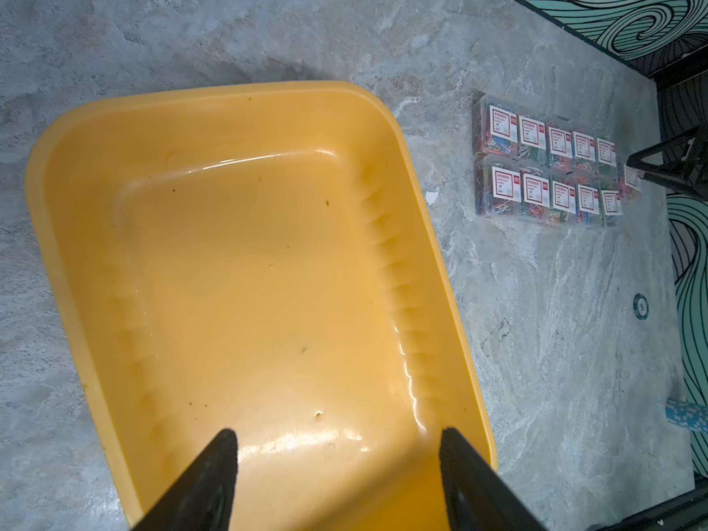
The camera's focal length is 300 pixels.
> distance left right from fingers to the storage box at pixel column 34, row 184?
0.159 metres to the left
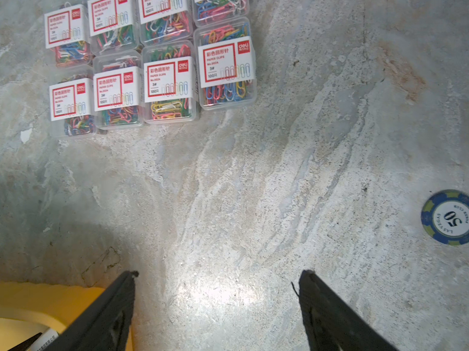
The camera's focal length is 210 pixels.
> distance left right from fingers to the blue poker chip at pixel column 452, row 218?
0.194 metres to the right
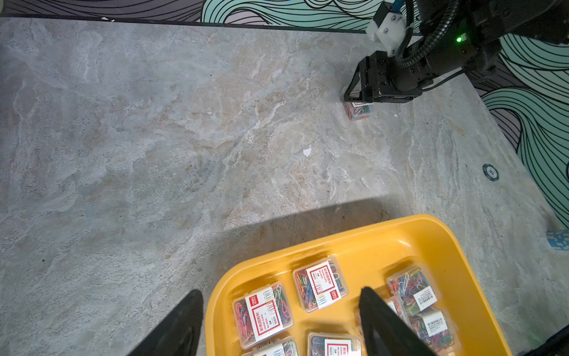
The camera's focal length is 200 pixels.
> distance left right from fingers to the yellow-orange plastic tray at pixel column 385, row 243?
0.176 metres to the right
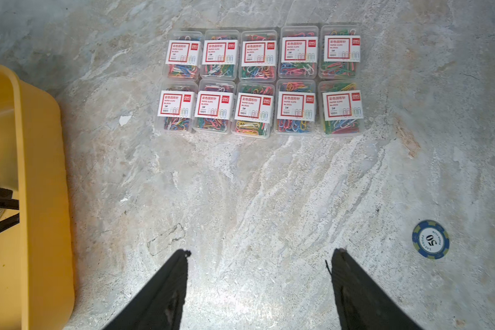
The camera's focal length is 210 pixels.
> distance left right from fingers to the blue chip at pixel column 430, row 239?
0.210 metres to the right
